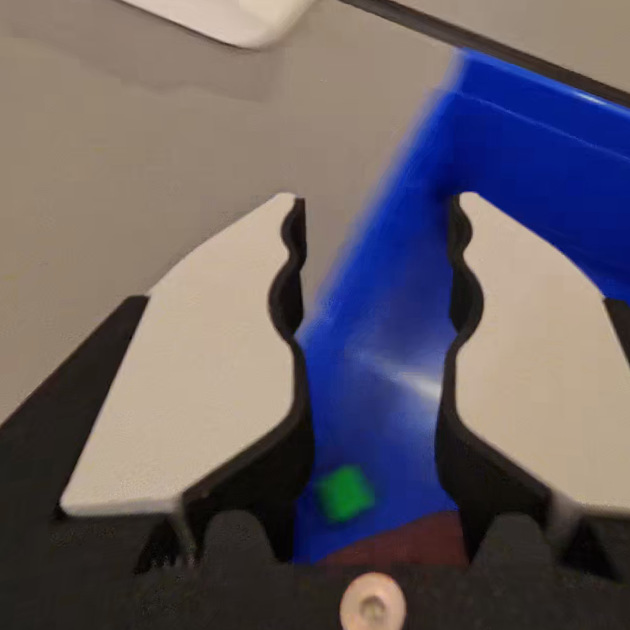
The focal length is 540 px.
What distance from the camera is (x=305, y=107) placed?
1.231 ft

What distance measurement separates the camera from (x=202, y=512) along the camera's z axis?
6.9 centimetres

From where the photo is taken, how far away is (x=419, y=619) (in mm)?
53

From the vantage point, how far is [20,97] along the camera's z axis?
378 mm

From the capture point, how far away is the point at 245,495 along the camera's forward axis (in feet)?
0.241

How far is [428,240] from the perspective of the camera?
13.21 inches

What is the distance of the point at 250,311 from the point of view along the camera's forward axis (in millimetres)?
92

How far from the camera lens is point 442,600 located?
53 millimetres
